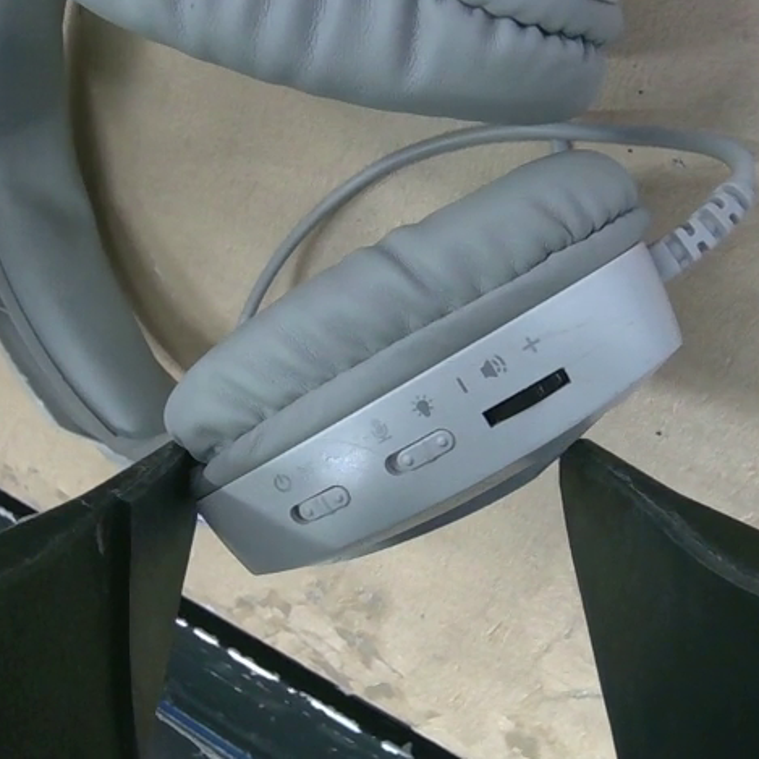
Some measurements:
Only counting the approach direction, the pale mint headset at 468,50 is forward of the fingertip plane by 27 mm.
The depth of the padded ear cup at 424,290 is 115 mm.
In this image, the pale mint headset at 468,50 sits on the gripper's right.
